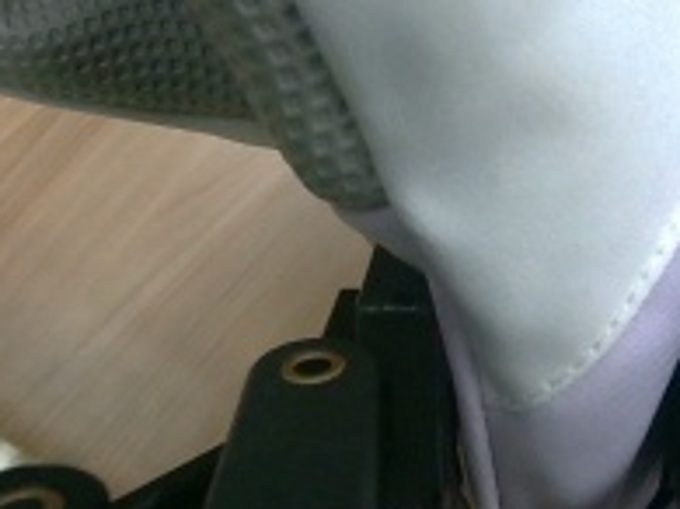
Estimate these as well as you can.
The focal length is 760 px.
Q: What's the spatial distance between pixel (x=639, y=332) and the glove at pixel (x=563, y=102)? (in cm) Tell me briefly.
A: ~2.5cm
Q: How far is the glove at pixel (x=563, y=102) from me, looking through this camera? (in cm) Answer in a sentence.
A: I'd estimate 5.8cm.
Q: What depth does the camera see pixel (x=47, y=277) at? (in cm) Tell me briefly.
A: Depth: 28.0cm.
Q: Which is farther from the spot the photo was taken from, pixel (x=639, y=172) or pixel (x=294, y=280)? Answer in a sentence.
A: Pixel (x=294, y=280) is deeper.
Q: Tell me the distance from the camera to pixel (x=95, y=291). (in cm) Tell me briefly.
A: Somewhere near 27.8cm.
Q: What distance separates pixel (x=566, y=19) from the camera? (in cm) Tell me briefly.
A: 5.5cm, roughly.
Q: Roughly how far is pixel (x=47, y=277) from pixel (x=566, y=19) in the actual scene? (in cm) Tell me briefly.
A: 25.4cm
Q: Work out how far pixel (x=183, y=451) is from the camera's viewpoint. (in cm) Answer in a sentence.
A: It's about 25.9cm away.
